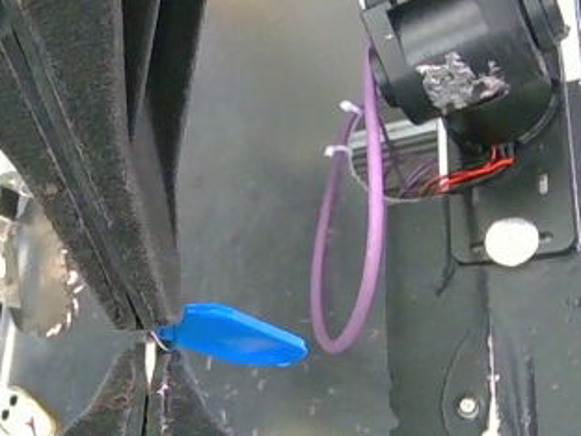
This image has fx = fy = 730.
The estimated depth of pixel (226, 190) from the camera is 0.582m.
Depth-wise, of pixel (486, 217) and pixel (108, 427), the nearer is pixel (108, 427).
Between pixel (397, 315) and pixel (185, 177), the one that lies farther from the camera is pixel (185, 177).
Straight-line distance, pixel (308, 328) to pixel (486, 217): 0.136m.
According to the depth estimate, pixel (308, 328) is 0.503m from the camera.
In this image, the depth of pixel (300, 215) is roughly 0.540m.
